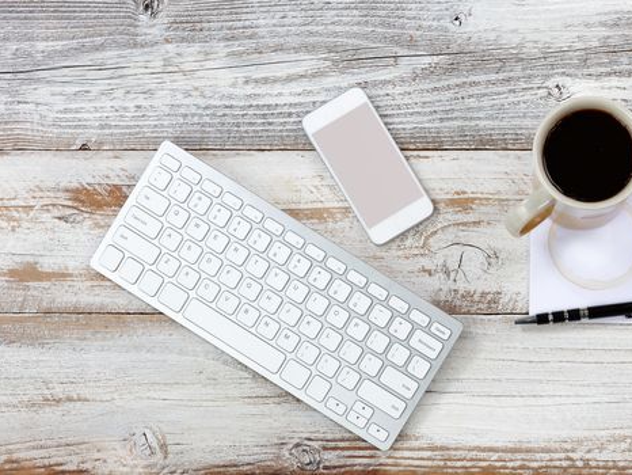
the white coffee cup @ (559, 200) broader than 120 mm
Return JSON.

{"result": false}

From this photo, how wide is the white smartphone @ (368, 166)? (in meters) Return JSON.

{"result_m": 0.056}

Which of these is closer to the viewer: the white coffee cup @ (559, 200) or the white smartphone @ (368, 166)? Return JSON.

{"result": "white coffee cup"}

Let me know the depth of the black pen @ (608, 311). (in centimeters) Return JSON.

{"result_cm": 77.2}

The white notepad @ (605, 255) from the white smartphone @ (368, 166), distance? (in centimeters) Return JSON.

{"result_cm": 20.4}

